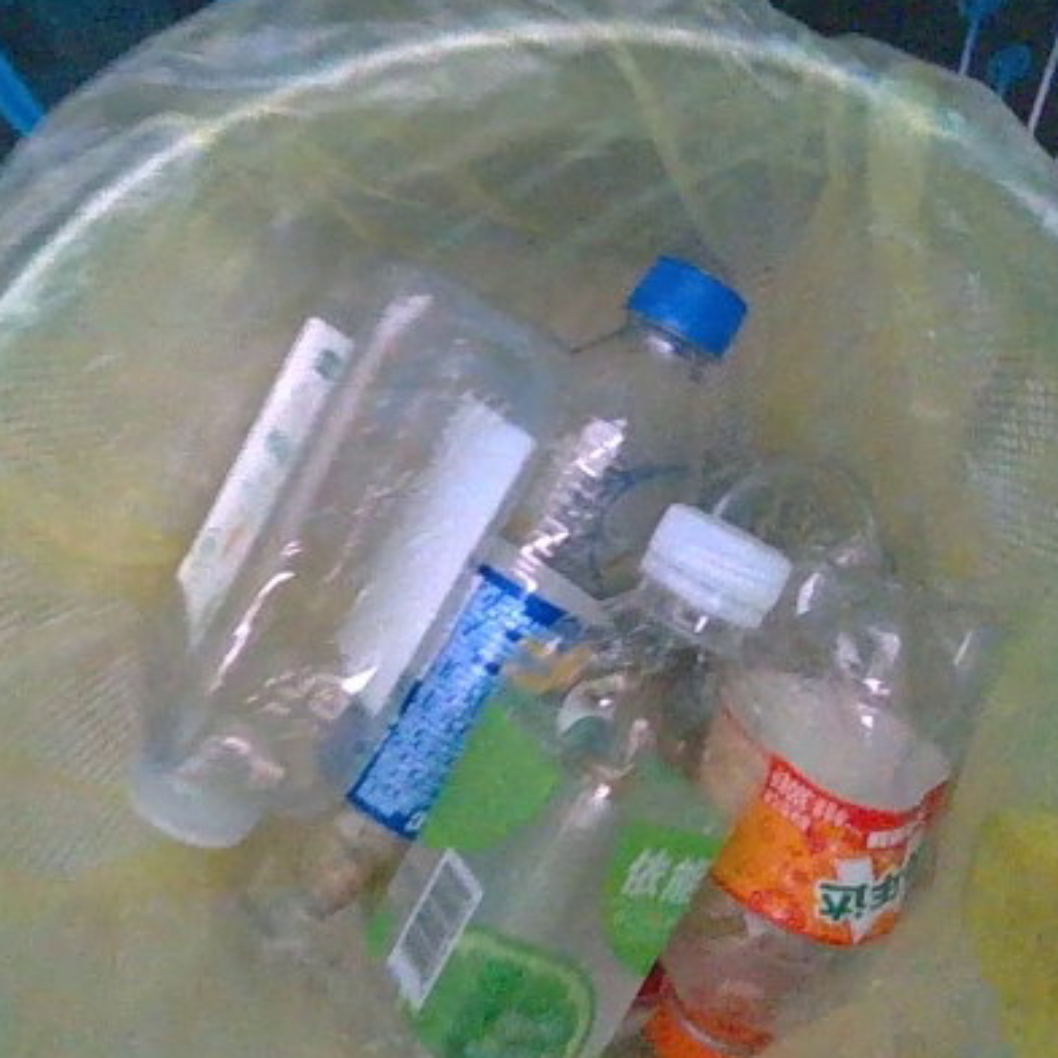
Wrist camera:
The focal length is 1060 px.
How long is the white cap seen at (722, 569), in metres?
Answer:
0.031 m
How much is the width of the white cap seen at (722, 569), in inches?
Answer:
0.8 in
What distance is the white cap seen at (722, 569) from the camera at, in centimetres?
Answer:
24.0 cm
